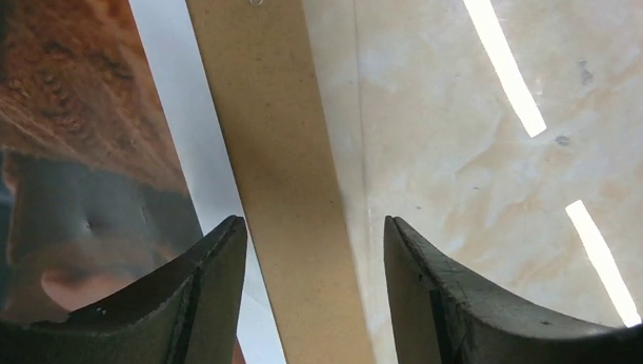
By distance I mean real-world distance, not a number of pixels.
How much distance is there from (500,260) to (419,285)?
10.6cm

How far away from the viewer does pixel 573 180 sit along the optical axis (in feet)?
0.588

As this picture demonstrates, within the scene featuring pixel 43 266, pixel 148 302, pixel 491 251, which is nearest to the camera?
pixel 148 302

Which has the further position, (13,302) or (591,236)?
(591,236)

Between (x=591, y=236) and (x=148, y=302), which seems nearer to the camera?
(x=148, y=302)

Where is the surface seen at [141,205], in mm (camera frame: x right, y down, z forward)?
(-63, 8, 158)

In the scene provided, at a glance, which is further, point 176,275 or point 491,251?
point 491,251

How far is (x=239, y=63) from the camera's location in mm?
145

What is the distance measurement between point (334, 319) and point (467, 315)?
4.74 inches

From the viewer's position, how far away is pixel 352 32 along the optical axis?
0.486ft

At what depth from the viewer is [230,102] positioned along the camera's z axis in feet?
0.488

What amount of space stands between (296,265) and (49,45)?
111mm

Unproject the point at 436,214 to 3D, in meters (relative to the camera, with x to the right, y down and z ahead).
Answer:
(0.044, 0.012, 0.177)

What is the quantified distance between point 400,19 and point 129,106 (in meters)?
0.093

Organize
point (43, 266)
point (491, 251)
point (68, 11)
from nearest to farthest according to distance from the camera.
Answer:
point (68, 11) < point (43, 266) < point (491, 251)

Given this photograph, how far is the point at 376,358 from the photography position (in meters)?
0.199

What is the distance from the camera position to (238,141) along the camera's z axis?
154 millimetres

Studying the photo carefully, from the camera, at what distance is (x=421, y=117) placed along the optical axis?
162 millimetres

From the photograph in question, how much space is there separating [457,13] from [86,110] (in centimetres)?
12.6

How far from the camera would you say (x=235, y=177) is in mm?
159

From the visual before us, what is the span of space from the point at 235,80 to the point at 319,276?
3.19 inches

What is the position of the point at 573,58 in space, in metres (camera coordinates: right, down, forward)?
(0.090, -0.044, 0.161)

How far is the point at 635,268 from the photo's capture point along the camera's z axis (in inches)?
7.84
